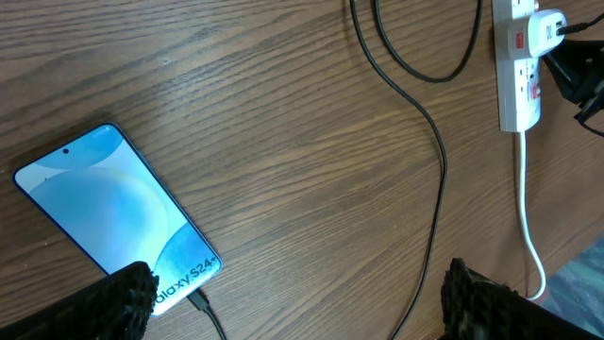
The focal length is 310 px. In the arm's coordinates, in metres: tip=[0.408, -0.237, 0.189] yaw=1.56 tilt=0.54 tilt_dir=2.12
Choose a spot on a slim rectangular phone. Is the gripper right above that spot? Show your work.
Slim rectangular phone: pixel (111, 210)
Where the gripper would land: (200, 172)
Offset right in the image ≈ -0.069 m
Offset up in the image ≈ -0.023 m
Image right, in the arm's axes = (cos(yaw), sin(yaw)) = (cos(1.56), sin(1.56)) = (0.011, 1.000)
Image up, in the arm's axes = (-sin(yaw), cos(yaw)) = (-1.000, 0.011)
Move = offset right · image right + offset up · image up = -0.069 · (0.011, 1.000) + (-0.023) · (-1.000, 0.011) = (0.022, -0.069) m
Target = tip + move = (0.408, -0.237) + (0.022, -0.069) = (0.430, -0.306) m
Distance to move = √(0.022² + (-0.069)²) = 0.072 m
Lined up (within 0.02 m)? 0.072 ≥ 0.02, so no
